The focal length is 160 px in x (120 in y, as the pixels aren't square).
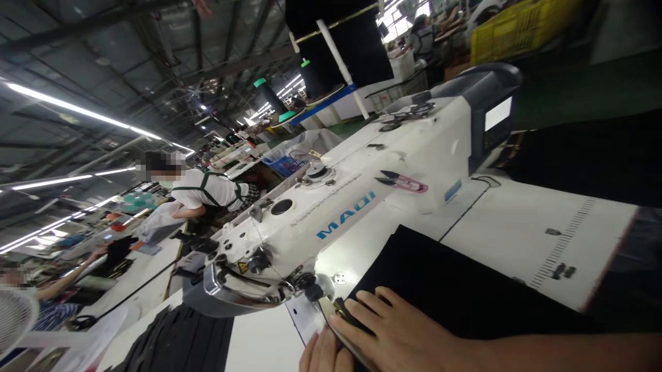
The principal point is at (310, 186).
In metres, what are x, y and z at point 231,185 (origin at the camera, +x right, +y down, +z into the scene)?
(-0.686, -0.006, 1.403)

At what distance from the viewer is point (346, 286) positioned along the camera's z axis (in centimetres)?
27.5

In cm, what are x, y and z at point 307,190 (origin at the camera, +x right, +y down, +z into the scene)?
(-0.4, 0.7, 19.3)

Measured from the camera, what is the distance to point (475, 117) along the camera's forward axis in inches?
9.20

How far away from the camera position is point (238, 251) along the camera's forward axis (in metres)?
0.164

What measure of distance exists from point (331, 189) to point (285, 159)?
1285mm

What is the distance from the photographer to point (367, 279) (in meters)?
0.275

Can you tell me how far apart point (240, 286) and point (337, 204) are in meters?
0.144

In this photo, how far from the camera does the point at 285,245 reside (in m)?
0.168

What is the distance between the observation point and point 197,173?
4.164 ft

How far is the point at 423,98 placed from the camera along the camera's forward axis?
19.6 cm

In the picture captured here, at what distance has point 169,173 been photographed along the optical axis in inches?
50.35

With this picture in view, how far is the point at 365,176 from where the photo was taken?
18.5 centimetres

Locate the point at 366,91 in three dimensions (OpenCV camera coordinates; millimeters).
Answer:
(907, -2057, 2622)

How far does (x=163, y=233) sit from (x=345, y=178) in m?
1.631

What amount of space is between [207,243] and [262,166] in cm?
187.0

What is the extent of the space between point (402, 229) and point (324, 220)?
18.5 centimetres
